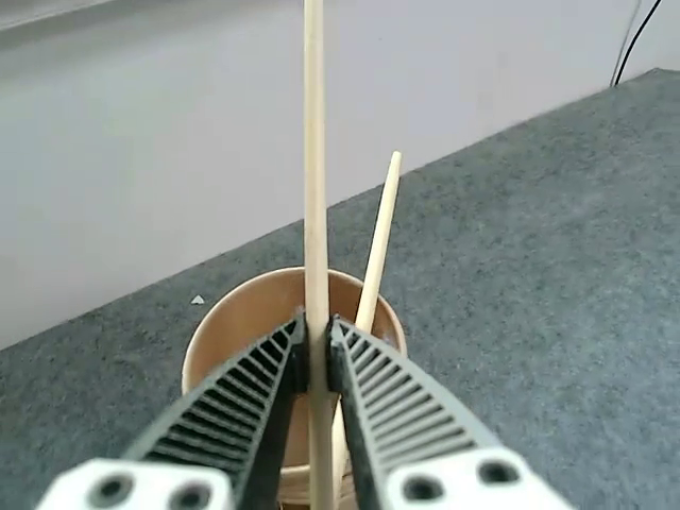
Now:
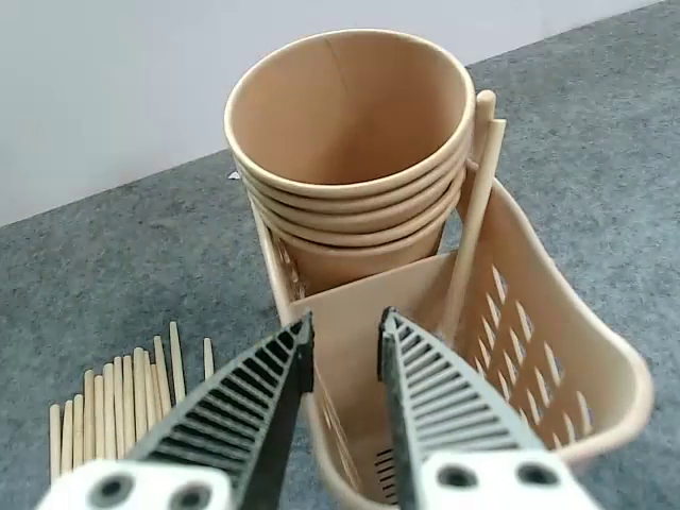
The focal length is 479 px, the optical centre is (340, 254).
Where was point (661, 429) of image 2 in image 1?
out of view
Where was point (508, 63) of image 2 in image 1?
[454, 166]
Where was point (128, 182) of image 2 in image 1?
[90, 310]
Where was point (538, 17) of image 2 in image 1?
[476, 123]
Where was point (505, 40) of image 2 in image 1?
[448, 145]
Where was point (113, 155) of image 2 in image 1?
[73, 288]
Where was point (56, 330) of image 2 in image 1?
[22, 490]
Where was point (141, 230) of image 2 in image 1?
[105, 367]
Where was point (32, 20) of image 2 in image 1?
out of view
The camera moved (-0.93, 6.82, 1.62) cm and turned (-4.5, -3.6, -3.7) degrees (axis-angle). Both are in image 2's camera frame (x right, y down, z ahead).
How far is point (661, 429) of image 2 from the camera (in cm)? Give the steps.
In image 1: out of view, so can't triangulate
Depth ≈ 24.3 cm
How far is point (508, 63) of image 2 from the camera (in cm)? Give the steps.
In image 1: (454, 166)
Lens distortion: small
Corrected for the turn = (454, 166) rotated by (4.5, 3.6, 3.7) degrees = (496, 133)
Shift in y = 133 - 63 = 70 px
Pixels from centre = 133 - 254 = -121 px
Depth = (focal length × move down - pixels from centre × move ahead) / shift = (479 × 6.82 - (-121) × 1.62) / 70 = (3266.78 - (-196.02)) / 70 = 3462.8 / 70 = 49.5 cm
